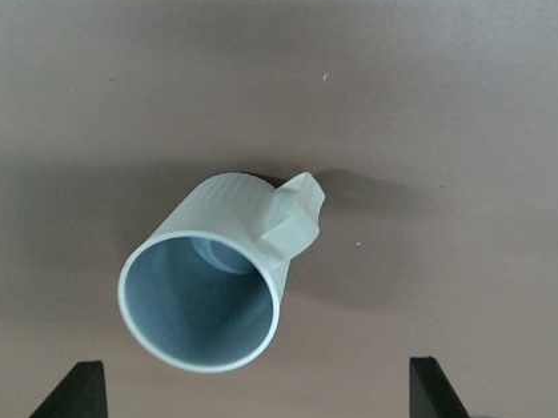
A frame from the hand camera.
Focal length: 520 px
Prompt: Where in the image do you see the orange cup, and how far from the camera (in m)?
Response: not in this picture

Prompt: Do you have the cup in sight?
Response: yep

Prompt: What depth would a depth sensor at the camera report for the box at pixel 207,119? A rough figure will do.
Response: not found

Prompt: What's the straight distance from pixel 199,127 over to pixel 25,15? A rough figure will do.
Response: about 0.13 meters

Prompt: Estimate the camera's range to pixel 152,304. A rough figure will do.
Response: about 0.30 meters

